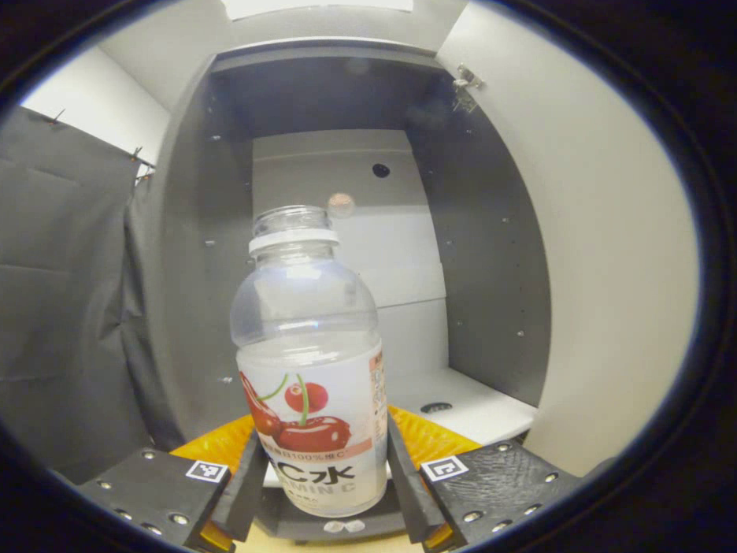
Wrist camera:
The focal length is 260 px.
Operator: depth from camera for the surface at <292, 396>
(in centimeters) Reply in plain English.
Robot: From the lens, the surface at <292, 396> is about 8.3cm away.
Operator: Find the distance between the surface at <310, 399> and the camera. (in centimeters) Reply in plain English.
Robot: In this image, the depth of the surface at <310, 399> is roughly 8.5cm.
Operator: What depth would a depth sensor at the camera report for the surface at <302, 315>? (in centimeters) Reply in plain English.
Robot: The surface at <302, 315> has a depth from the camera of 9.4cm.
Operator: is the surface at <321, 332> further away than 6cm from cam
Answer yes or no.
Robot: yes
Operator: 15cm: is the surface at <301, 435> farther than that from the camera? Answer yes or no.
Robot: no
Operator: How far from the camera would you say the surface at <331, 342> is? (in centimeters) Reply in plain English.
Robot: The distance from the camera to the surface at <331, 342> is 9.4cm.
Operator: Let me know whether the surface at <301, 437> is farther from the camera than 21cm. Answer yes or no.
Robot: no
Operator: How far apart, point to point, are the surface at <310, 399> and the surface at <321, 332>? (in centimeters) Reply in plain English.
Robot: Taking depth into account, the surface at <310, 399> and the surface at <321, 332> are 3.1cm apart.
